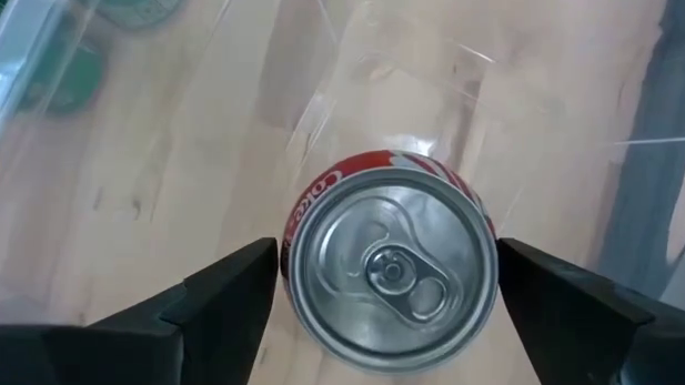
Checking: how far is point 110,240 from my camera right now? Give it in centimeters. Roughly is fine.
22cm
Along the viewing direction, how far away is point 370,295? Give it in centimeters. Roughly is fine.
9cm
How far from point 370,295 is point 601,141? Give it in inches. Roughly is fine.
8in
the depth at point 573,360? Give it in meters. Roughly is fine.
0.07m
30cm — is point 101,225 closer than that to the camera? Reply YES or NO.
YES
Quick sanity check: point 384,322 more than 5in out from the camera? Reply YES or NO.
NO
